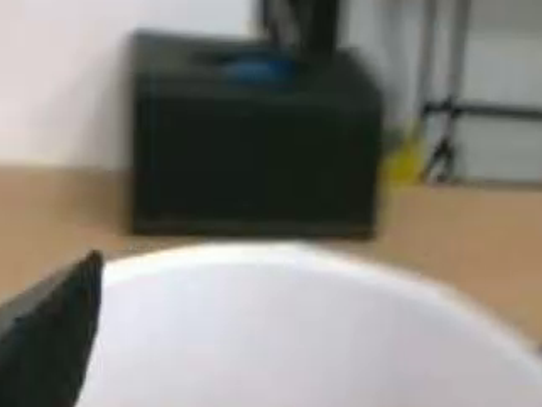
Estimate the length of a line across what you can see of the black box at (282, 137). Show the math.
True span ≈ 19.1 cm
Opposite edges: (132, 132), (382, 141)
Span in pixels = √((382 - 132)² + (141 - 132)²) = 250 px
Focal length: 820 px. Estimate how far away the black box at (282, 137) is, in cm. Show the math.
Depth = focal length × true span / span in pixels = 820 × 19.1 / 250 = 62.6 cm
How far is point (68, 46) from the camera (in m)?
0.706
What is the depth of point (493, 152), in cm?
319.4
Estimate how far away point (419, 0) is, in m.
2.996
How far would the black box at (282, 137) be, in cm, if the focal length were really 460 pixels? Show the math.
Depth = focal length × true span / span in pixels = 460 × 19.1 / 250 = 35.1 cm
